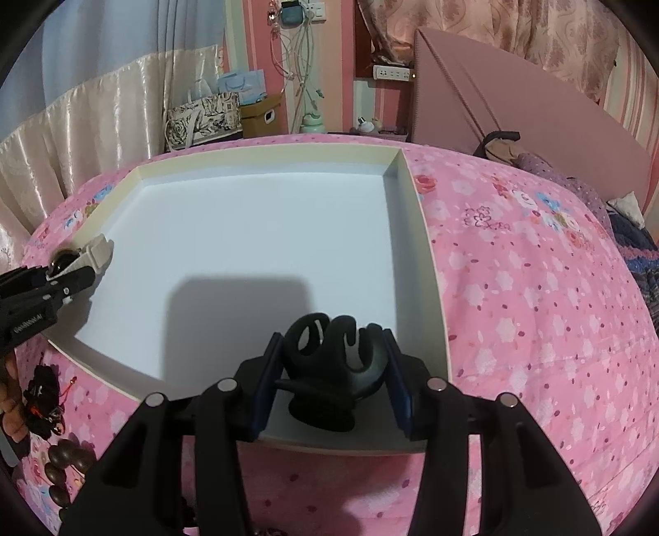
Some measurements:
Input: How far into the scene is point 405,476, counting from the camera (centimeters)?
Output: 8.6 cm.
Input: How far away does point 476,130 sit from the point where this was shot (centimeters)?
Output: 77.1 cm.
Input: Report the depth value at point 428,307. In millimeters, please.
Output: 126 mm.
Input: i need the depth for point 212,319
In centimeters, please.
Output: 14.5 cm.
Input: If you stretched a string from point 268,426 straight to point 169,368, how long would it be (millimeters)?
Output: 71 mm.
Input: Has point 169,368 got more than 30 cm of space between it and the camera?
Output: No.
